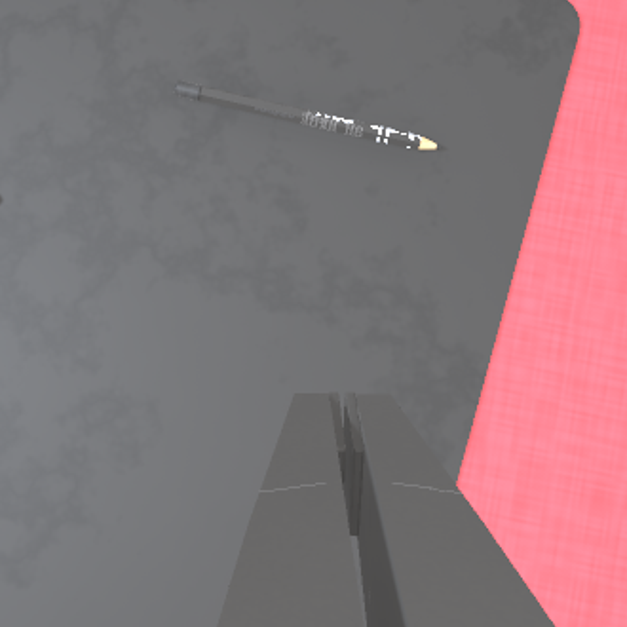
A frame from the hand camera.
Prompt: Give the depth of the surface at (111, 460) relative to the camera. Answer in cm.
Response: The surface at (111, 460) sits about 34.1 centimetres away.

Prompt: How far is the surface at (97, 247) from where the picture was taken? Answer in cm.
Response: It's roughly 34.9 centimetres from the lens.

Prompt: At what distance from the camera does the surface at (198, 380) appear? Answer in cm.
Response: The camera is 34.6 centimetres from the surface at (198, 380).

Prompt: Estimate depth: the surface at (147, 206). Answer in cm.
Response: Roughly 35.2 centimetres from the viewpoint.

Prompt: how far is it the surface at (198, 380) to the surface at (386, 331)
Answer in cm.
Response: That's roughly 9.1 centimetres.

